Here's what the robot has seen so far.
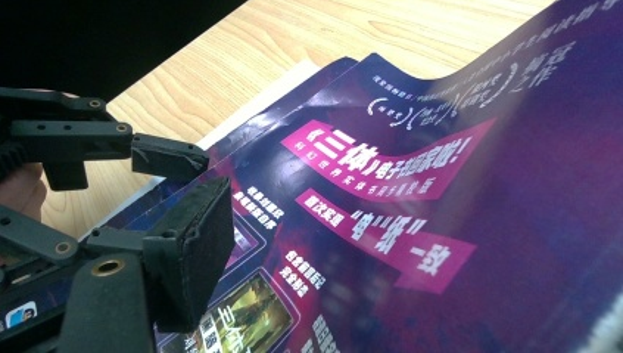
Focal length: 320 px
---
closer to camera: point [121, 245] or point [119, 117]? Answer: point [121, 245]
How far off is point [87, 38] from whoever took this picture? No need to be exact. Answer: around 103 cm
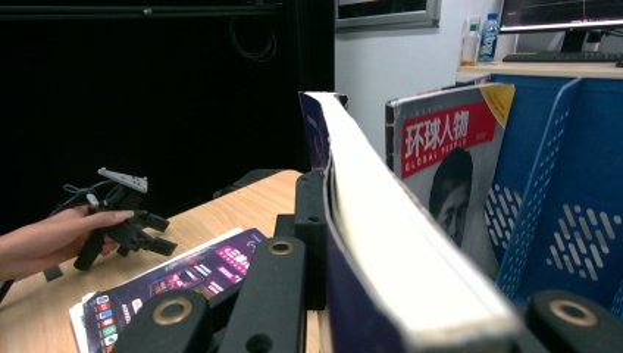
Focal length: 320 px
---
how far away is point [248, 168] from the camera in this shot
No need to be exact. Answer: around 194 cm
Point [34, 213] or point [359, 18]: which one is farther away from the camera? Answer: point [359, 18]
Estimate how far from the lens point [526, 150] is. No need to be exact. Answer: around 36 cm
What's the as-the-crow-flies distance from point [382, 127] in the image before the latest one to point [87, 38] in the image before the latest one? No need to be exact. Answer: around 122 cm
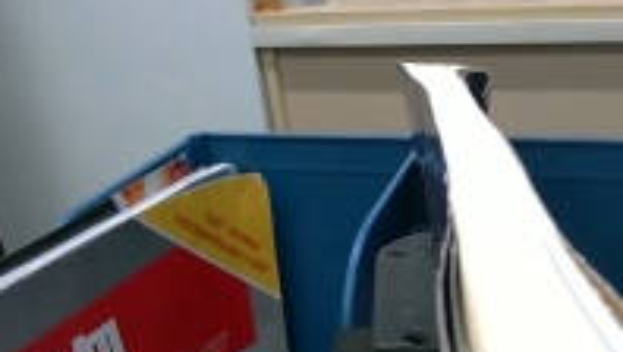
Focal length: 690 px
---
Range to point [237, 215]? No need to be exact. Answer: around 23 cm
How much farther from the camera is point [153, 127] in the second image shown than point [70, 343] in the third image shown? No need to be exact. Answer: 127 cm
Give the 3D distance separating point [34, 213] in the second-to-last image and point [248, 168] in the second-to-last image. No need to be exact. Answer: around 102 cm
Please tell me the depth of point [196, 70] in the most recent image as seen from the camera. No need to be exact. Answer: around 148 cm
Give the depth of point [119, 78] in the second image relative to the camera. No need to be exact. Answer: around 128 cm
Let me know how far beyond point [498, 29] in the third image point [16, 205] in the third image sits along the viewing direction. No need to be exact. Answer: around 56 cm
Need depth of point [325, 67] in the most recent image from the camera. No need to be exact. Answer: around 141 cm
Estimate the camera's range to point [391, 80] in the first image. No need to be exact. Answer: around 19 cm
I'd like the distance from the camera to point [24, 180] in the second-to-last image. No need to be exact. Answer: around 117 cm
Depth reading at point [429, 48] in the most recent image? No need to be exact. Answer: around 131 cm
